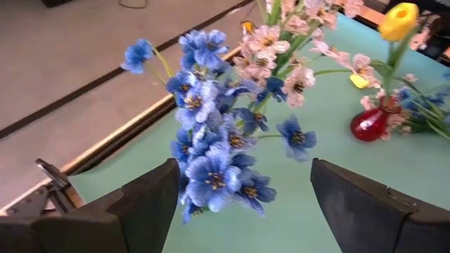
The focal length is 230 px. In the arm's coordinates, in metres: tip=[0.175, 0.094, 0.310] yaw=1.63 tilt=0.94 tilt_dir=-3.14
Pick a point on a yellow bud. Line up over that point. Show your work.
Yellow bud: at (397, 24)
Where the gripper would land: (219, 247)
Error right in the picture ≈ 0.180 m
Error up in the picture ≈ 0.190 m
Picture right, in the arm's axes = (cos(yaw), sin(yaw)) = (cos(1.63), sin(1.63)) = (-0.059, 0.998)
Picture up, in the arm's axes = (-sin(yaw), cos(yaw)) = (-0.998, -0.059)
Move = error right × picture right + error up × picture up = 0.180 × (-0.059, 0.998) + 0.190 × (-0.998, -0.059) = (-0.200, 0.168) m
Target = tip + move = (0.175, 0.094) + (-0.200, 0.168) = (-0.025, 0.262) m
Length of the move = √((-0.200)² + 0.168²) = 0.261 m
Lined up already (within 0.02 m)? 0.261 ≥ 0.02, so no
